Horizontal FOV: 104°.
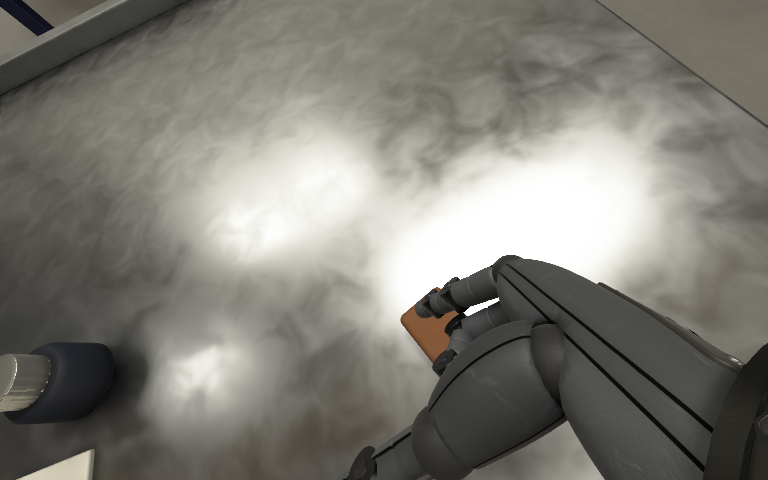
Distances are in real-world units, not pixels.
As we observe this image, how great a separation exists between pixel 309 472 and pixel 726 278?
0.397m

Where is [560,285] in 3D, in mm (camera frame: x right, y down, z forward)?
(48, 12, 82)

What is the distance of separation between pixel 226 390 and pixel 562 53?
56.8 centimetres

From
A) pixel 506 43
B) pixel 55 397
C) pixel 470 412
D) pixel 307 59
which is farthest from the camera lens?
pixel 307 59

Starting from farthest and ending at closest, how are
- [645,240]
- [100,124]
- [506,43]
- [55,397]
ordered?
[100,124], [506,43], [55,397], [645,240]

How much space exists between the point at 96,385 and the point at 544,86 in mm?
636

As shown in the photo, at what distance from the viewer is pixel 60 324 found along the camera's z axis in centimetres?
40.8

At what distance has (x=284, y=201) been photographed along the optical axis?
0.402 m

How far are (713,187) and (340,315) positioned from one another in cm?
38.2

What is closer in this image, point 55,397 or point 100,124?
point 55,397

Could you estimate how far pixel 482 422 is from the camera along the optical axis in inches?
2.79

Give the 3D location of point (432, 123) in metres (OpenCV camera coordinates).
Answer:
(0.064, -0.153, 0.396)

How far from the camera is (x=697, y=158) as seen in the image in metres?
0.300

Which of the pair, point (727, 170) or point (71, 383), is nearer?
point (727, 170)

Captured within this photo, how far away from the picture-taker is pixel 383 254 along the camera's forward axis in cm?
33.8

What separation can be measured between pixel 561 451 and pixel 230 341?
0.332 meters

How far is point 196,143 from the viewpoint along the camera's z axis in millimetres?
494

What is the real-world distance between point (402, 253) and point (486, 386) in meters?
0.262

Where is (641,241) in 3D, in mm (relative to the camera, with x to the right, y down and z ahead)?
(240, 1, 282)

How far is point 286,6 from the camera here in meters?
0.600

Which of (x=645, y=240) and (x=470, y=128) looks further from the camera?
(x=470, y=128)

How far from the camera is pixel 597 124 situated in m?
0.340

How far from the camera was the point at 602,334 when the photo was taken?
0.062 m
